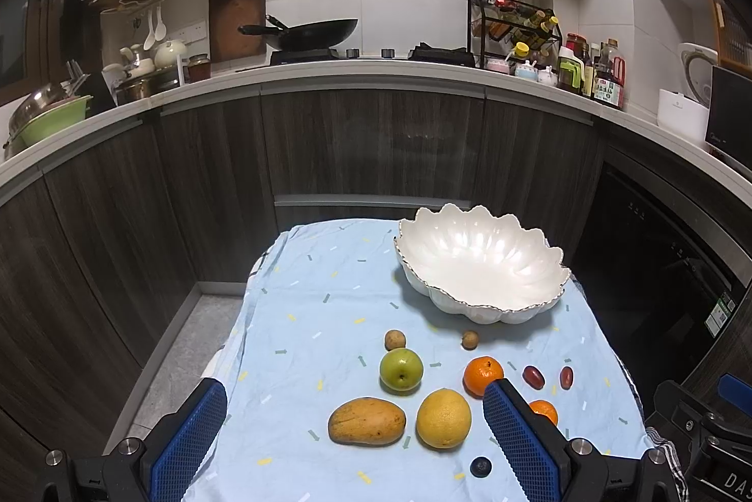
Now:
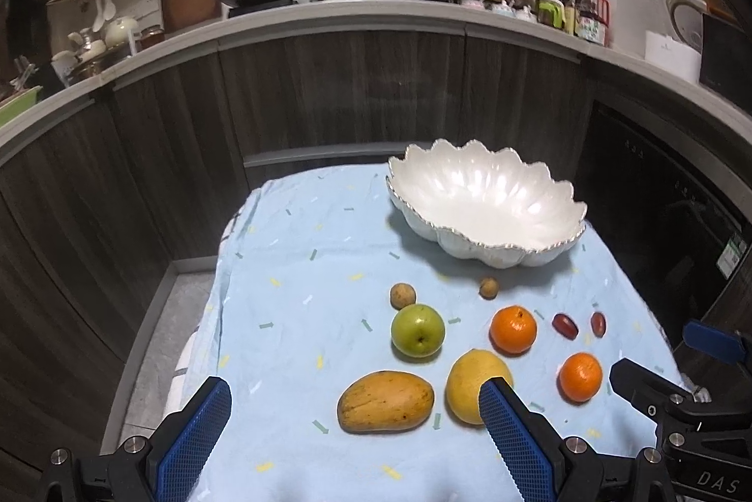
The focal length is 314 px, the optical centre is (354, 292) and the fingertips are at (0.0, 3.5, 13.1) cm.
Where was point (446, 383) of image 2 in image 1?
[417, 412]
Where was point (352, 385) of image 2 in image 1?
[343, 405]
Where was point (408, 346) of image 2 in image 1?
[390, 381]
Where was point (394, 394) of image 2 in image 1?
[373, 415]
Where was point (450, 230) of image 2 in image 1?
[438, 289]
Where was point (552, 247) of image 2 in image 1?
[527, 309]
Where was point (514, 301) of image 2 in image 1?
[489, 352]
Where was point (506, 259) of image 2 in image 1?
[485, 317]
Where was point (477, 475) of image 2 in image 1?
[434, 489]
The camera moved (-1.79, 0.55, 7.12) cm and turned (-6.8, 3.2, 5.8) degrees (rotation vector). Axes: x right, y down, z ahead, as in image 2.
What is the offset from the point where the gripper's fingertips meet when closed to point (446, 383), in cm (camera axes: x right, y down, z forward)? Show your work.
In image 1: (417, 412)
Lens distortion: small
Corrected for the turn = (417, 412) rotated by (6.8, -3.2, -5.8) degrees = (406, 364)
Shift in x = 406 - 446 = -40 px
Pixels from centre = 406 - 354 = 52 px
Depth = (focal length * move right - pixels from centre * move ahead) / shift = (314 * (-1.79) - 52 * 7.12) / (-40) = (-562.06 - 370.24) / (-40) = -932.3 / (-40) = 23.3 cm
Right of the camera ≈ 7.3 cm
Down from the camera ≈ 7.2 cm
Offset = (right, down, depth) - fingertips = (7.3, 7.2, 23.3) - (0.0, 3.5, 13.1) = (7.3, 3.7, 10.2) cm
Between the fingers? no
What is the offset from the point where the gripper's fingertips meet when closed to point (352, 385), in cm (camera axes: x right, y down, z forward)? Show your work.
In image 1: (343, 405)
Lens distortion: too large to triangulate
Estimated depth ≈ 24.3 cm
Right of the camera ≈ -0.2 cm
Down from the camera ≈ 7.4 cm
Offset = (right, down, depth) - fingertips = (-0.2, 7.4, 24.3) - (0.0, 3.5, 13.1) = (-0.2, 3.9, 11.2) cm
Between the fingers? no
